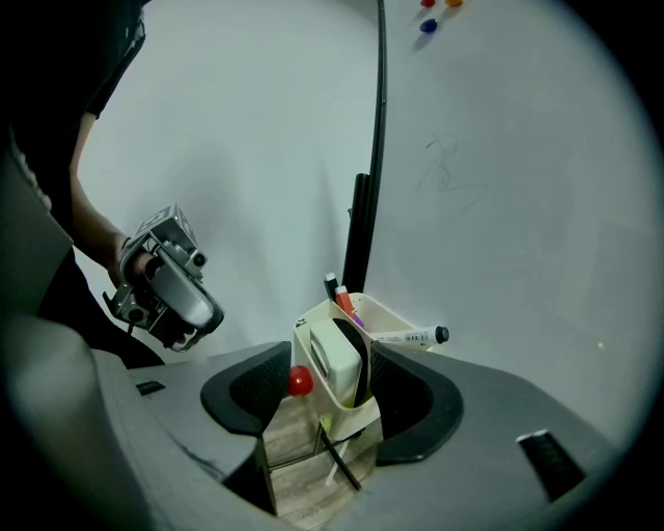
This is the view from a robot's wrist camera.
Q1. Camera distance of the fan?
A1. Not in the image

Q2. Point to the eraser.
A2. (335, 363)

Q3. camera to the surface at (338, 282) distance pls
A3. 82.3 cm

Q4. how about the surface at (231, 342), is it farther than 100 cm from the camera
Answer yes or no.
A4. No

